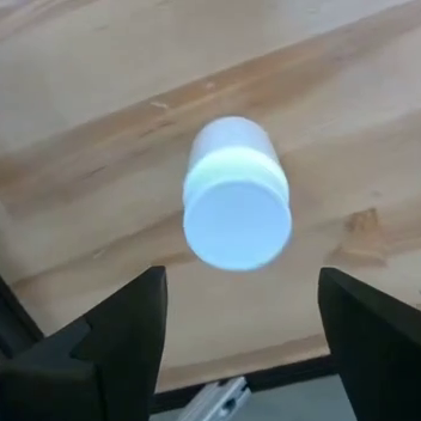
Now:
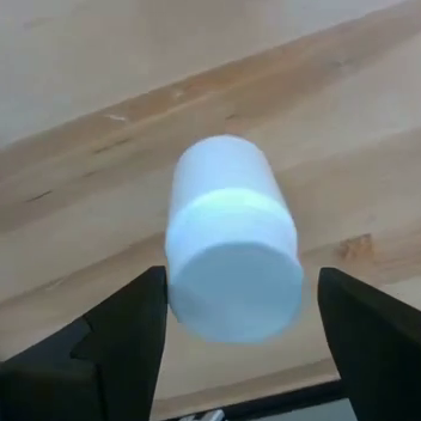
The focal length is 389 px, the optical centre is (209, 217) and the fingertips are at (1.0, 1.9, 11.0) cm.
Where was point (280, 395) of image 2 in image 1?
[299, 363]
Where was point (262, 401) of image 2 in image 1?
[283, 368]
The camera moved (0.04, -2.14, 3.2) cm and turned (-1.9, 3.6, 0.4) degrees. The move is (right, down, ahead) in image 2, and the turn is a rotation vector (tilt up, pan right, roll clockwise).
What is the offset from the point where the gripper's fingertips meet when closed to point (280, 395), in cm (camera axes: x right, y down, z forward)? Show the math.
In image 1: (299, 363)
Lens distortion: small
With the camera's turn undone = (299, 363) rotated by (1.9, -3.6, -0.4) degrees = (274, 346)
Parallax in y = 346 - 395 = -49 px
Pixels from centre = 346 - 217 = 129 px
Depth = (focal length × move down - pixels from centre × move ahead) / parallax = (389 × (-2.14) - 129 × 3.2) / (-49) = (-832.46 - 412.8) / (-49) = -1245.26 / (-49) = 25.4 cm
Right of the camera = (x - centre x) × depth / focal length = (280 - 209) × 25.4 / 389 = 4.6 cm
Down from the camera = (y - centre y) × depth / focal length = (395 - 217) × 25.4 / 389 = 11.6 cm
Offset = (right, down, depth) - fingertips = (4.6, 11.6, 25.4) - (1.0, 1.9, 11.0) = (3.6, 9.7, 14.4) cm
Between the fingers? no
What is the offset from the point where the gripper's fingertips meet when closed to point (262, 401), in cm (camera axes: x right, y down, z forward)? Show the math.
In image 1: (283, 368)
Lens distortion: small
With the camera's turn undone = (283, 368) rotated by (1.9, -3.6, -0.4) degrees = (258, 352)
Parallax in y = 352 - 401 = -49 px
Pixels from centre = 352 - 217 = 135 px
Depth = (focal length × move down - pixels from centre × move ahead) / parallax = (389 × (-2.14) - 135 × 3.2) / (-49) = (-832.46 - 432) / (-49) = -1264.46 / (-49) = 25.8 cm
Right of the camera ≈ 3.6 cm
Down from the camera ≈ 12.3 cm
Offset = (right, down, depth) - fingertips = (3.6, 12.3, 25.8) - (1.0, 1.9, 11.0) = (2.6, 10.4, 14.8) cm
Between the fingers? no
